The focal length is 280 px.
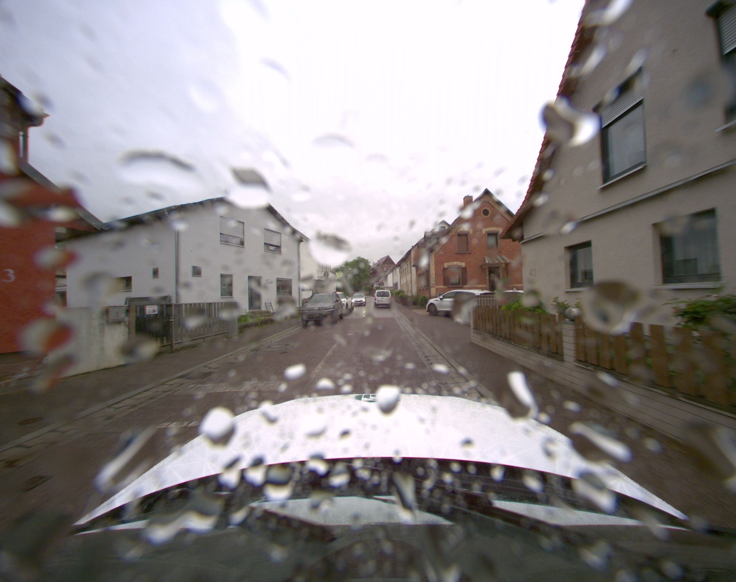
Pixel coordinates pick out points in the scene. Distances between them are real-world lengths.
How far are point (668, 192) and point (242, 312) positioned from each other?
54.8ft

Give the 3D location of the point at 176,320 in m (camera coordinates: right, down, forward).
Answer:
(-5.73, 0.88, 8.02)

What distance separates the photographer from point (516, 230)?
859 cm

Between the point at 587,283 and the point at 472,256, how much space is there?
18.7 m

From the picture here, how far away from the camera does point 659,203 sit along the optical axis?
4198 mm

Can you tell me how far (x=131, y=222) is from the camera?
14.0 metres

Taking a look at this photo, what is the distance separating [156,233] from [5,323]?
1067cm

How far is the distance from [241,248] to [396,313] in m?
11.5

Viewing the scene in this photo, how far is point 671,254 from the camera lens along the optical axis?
4.33m

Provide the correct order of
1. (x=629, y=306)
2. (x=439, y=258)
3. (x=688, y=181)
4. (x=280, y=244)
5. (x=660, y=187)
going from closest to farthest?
(x=688, y=181), (x=660, y=187), (x=629, y=306), (x=280, y=244), (x=439, y=258)

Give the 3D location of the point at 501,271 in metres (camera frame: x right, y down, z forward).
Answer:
(11.04, -1.55, 23.78)

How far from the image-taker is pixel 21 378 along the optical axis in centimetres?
471

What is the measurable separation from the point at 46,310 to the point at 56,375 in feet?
4.00

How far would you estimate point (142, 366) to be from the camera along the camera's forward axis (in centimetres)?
634

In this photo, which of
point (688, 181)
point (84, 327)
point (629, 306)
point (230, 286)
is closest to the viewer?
point (688, 181)

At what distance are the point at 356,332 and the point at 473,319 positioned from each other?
4716mm

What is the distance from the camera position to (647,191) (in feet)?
14.7

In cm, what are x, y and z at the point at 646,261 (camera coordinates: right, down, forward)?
(440, -45, 443)

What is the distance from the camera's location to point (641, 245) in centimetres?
450

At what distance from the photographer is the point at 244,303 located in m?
15.8

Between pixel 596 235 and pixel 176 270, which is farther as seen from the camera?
pixel 176 270

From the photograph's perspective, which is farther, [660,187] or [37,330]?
[37,330]

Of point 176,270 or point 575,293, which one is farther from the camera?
point 176,270
